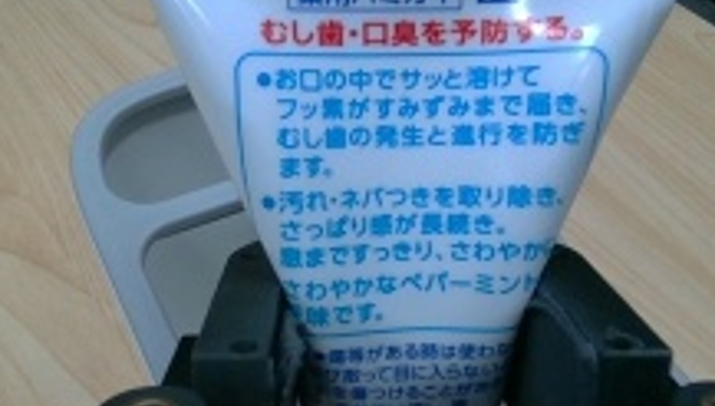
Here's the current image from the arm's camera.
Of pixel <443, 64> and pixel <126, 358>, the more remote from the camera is pixel <126, 358>.
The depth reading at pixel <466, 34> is 7.7cm.
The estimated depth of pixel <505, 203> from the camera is 8.1cm.
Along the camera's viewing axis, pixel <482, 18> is 7.6cm out.
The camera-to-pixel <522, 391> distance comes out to 8.8cm.
